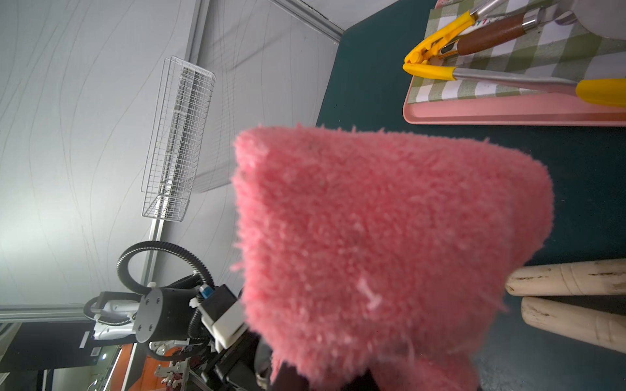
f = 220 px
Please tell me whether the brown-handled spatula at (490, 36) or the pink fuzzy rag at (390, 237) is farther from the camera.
the brown-handled spatula
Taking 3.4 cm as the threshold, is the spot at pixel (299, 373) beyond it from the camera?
yes
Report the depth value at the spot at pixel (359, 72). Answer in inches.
23.1 in
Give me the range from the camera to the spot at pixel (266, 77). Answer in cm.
71.8 cm
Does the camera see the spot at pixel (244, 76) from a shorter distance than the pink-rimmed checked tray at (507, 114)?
no
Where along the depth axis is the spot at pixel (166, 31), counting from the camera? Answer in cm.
58.6 cm
